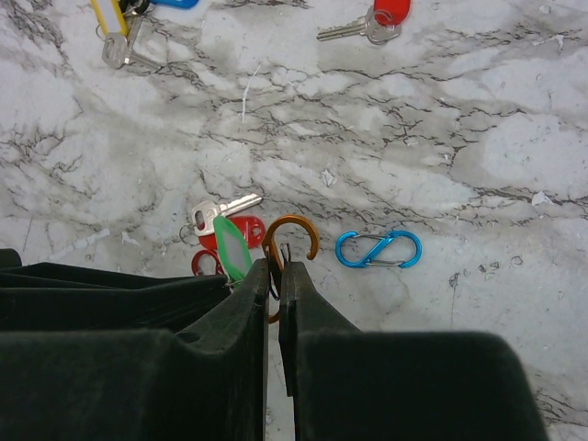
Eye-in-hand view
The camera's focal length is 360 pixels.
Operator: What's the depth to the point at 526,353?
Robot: 20.3 centimetres
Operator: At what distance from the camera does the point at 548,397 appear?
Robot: 20.0 centimetres
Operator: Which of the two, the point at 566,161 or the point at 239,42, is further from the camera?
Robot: the point at 239,42
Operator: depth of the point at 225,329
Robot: 7.8 centimetres
